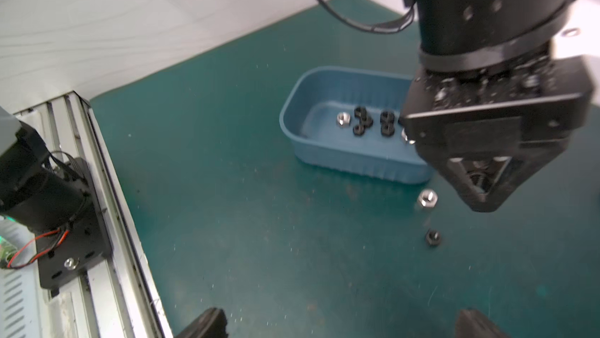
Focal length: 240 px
Which object has the larger distance to the gripper's fingertips, the silver nut located at [427, 199] or the blue-grey storage box located at [330, 90]? The blue-grey storage box.
In which horizontal direction in the image must the small black nut located at [387, 115] be moved to line up with the gripper? Left.
If you start at the silver nut located at [427, 199] and move toward the small black nut located at [387, 115] in the picture, do you go down or up? Up.
